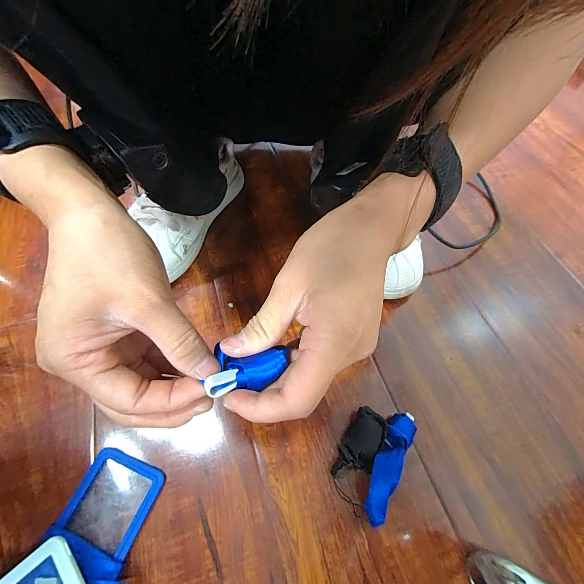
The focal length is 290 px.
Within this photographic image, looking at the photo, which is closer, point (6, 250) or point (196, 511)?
point (196, 511)

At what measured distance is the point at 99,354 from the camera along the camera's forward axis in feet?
0.441

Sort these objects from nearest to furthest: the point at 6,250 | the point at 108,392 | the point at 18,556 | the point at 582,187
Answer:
the point at 108,392
the point at 18,556
the point at 6,250
the point at 582,187

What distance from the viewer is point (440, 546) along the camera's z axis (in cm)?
24.8

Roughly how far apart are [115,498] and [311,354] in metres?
0.264

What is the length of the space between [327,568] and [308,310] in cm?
24.5

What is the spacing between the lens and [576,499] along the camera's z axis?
0.869 feet

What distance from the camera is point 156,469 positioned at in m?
0.273

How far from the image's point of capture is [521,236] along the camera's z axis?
0.407 meters

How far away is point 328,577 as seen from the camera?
0.787ft

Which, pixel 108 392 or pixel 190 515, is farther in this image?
pixel 190 515

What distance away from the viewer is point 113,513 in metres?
0.256

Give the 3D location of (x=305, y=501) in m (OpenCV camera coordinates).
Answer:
(0.012, 0.189, 0.264)

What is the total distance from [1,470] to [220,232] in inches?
13.18

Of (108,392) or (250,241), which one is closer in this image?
(108,392)

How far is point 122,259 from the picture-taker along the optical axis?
137mm

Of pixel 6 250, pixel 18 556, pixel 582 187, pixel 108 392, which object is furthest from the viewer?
pixel 582 187

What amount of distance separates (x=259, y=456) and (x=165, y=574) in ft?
0.366

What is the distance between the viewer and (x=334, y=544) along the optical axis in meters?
0.249

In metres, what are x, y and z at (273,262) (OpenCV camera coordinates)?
(-0.025, -0.040, 0.387)

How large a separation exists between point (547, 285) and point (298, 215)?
1.105ft

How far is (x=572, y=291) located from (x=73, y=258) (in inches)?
20.17

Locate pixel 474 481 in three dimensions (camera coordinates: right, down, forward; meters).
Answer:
(0.170, 0.176, 0.271)
